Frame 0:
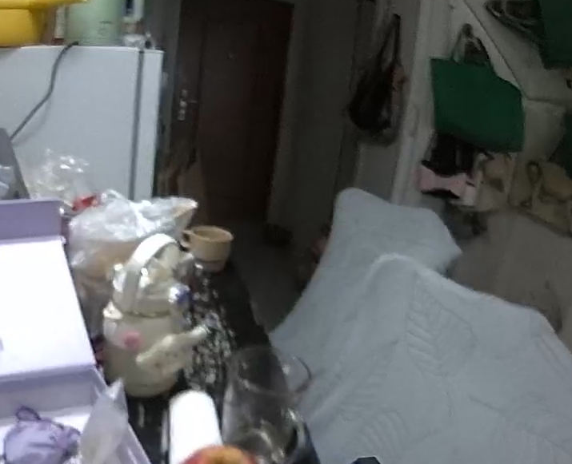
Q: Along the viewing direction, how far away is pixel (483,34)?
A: 2.00 m
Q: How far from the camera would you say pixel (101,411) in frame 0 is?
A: 0.41 m
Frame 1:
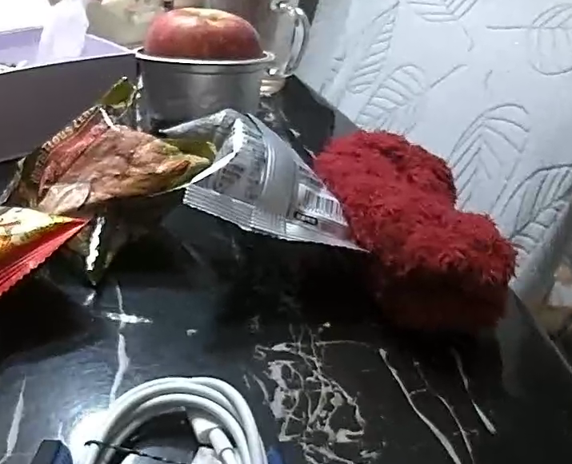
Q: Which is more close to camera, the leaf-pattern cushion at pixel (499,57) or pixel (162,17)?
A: pixel (162,17)
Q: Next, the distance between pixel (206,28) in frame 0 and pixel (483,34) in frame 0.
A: 2.42 m
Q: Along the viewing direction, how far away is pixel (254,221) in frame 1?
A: 0.17 m
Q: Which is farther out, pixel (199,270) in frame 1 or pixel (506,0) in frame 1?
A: pixel (506,0) in frame 1
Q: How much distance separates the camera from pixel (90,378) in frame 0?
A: 0.51 m
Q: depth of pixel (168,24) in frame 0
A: 3.66 m
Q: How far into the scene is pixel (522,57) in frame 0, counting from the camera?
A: 2.07 m
